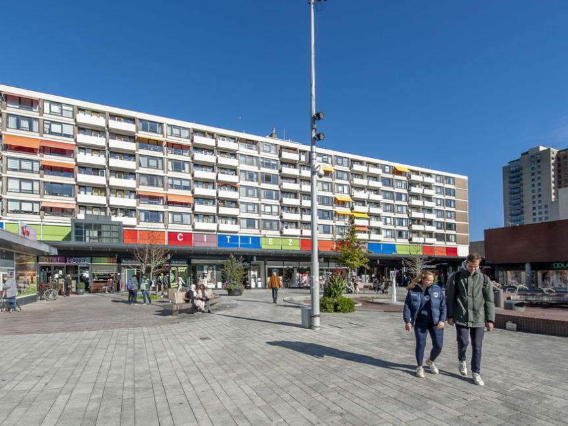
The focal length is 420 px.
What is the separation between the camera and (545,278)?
3682cm

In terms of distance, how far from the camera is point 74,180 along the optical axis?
44.7 meters

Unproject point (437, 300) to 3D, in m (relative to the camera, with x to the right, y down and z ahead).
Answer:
(2.37, 1.35, 6.41)

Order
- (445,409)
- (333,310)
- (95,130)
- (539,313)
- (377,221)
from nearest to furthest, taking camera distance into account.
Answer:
1. (445,409)
2. (539,313)
3. (333,310)
4. (95,130)
5. (377,221)

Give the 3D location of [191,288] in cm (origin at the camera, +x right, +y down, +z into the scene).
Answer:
(-388, 316, 1754)

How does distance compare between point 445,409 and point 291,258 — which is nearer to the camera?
point 445,409

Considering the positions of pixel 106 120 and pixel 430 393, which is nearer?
pixel 430 393

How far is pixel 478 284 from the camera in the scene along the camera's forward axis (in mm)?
6276

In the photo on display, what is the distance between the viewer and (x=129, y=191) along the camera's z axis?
4800 cm

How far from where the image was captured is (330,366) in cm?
737

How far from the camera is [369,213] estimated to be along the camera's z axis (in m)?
68.0

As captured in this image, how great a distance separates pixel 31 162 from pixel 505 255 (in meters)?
48.1

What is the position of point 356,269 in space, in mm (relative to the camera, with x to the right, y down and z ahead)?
(9124, 7173, 52705)

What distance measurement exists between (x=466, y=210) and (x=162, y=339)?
7885cm

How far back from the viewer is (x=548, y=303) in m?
19.6

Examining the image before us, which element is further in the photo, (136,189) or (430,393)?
(136,189)

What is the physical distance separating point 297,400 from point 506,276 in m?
40.8

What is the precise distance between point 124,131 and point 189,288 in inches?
1407

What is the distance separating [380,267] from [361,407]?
195 feet

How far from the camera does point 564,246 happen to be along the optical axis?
3502cm

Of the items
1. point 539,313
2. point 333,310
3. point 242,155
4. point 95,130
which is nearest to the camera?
point 539,313

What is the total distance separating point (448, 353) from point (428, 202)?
69.6 m

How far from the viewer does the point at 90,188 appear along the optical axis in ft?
151
